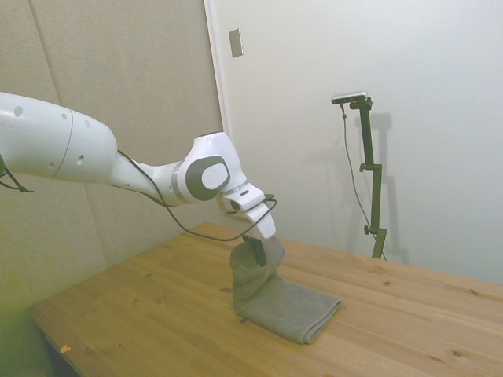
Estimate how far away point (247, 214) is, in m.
0.668
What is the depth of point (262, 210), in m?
0.673
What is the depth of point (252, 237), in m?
0.743
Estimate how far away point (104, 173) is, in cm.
49.4
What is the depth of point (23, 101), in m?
0.410
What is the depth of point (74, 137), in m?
0.442
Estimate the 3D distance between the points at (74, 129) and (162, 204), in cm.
29.0
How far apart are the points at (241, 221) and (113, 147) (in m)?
0.341
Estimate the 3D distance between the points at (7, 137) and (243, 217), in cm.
45.7
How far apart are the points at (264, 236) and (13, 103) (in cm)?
48.3
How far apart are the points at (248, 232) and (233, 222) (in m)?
0.063
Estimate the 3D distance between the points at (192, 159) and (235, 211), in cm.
16.7
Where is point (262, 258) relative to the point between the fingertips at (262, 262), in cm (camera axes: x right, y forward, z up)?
0.0, -1.2, 1.3
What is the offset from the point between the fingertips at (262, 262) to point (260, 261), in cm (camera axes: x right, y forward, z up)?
-0.6, -1.5, 0.8
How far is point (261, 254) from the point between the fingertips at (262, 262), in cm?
3.0
